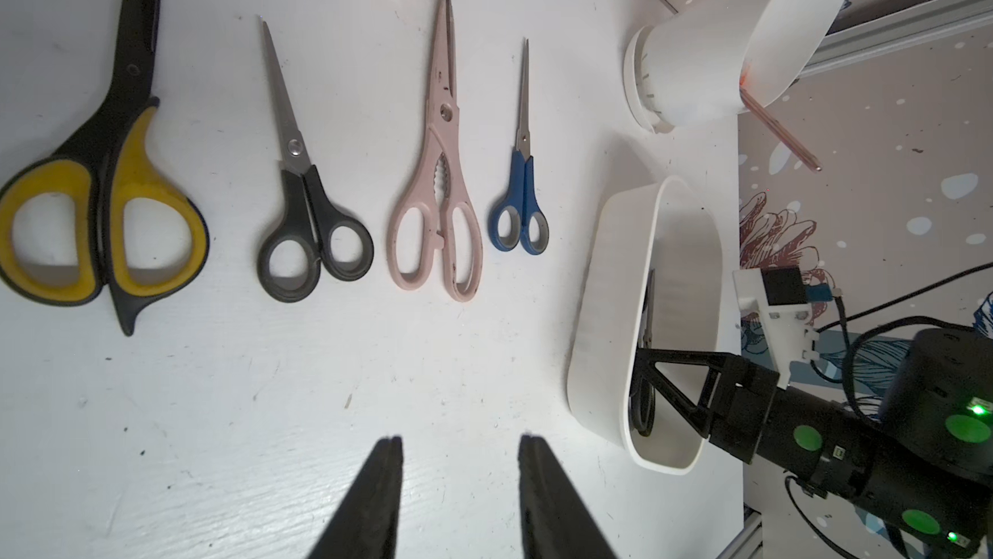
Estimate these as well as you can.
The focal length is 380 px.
With respect to the fingers, the blue scissors near x=516, y=204 is located on the right.
The approach-axis offset between the TCP and the blue scissors near x=516, y=204 is 224 mm.
